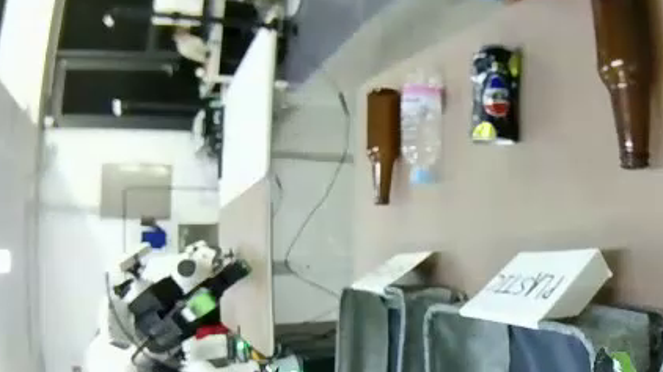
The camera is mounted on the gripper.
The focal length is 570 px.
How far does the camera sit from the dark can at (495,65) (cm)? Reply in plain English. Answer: The distance between the lens and the dark can at (495,65) is 63.0 centimetres.
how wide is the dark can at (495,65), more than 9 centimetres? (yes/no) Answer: no
